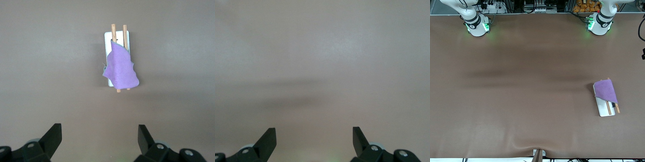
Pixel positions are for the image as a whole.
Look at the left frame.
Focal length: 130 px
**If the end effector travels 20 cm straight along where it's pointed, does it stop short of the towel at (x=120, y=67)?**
Yes.

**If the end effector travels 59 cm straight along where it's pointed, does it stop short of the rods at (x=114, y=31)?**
No.

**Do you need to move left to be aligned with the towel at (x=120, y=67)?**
No.

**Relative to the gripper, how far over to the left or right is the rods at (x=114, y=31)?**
0.029 m to the right.

